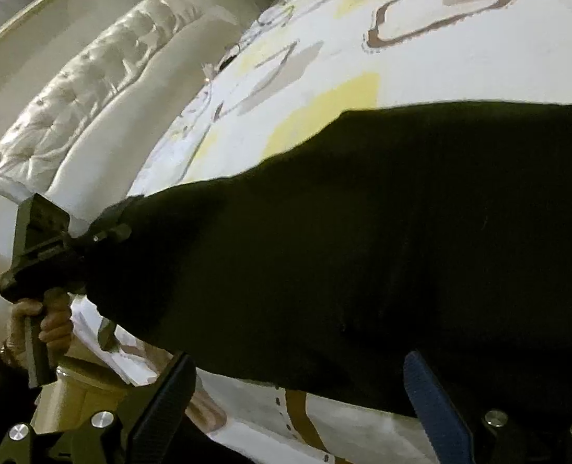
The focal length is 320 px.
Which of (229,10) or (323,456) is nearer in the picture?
(323,456)

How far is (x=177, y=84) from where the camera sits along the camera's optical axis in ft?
3.69

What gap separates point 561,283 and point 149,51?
145.5 centimetres

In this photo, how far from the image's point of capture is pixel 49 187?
756 mm

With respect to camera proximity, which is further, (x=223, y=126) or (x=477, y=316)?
(x=223, y=126)

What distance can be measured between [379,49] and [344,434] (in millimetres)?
489

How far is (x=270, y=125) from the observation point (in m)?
0.49

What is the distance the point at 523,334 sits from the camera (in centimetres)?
8.7

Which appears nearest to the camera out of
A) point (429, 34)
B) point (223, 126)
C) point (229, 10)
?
point (429, 34)

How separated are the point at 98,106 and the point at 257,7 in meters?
1.19

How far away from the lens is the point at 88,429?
0.06 metres

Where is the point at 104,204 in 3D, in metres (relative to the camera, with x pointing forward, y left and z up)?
(0.879, 0.571, 0.104)

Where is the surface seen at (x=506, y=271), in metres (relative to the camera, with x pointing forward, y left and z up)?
(0.105, -0.089, -0.013)

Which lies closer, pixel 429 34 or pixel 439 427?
pixel 439 427

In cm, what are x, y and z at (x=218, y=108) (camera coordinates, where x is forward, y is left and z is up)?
(78.9, 18.2, 33.4)

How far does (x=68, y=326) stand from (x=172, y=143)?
2.360ft

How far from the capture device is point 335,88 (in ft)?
1.37

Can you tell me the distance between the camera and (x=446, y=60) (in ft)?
0.96

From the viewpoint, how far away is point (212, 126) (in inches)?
28.56

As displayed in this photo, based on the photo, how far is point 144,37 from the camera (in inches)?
43.22

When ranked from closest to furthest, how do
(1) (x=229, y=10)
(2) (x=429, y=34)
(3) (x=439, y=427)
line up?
(3) (x=439, y=427)
(2) (x=429, y=34)
(1) (x=229, y=10)
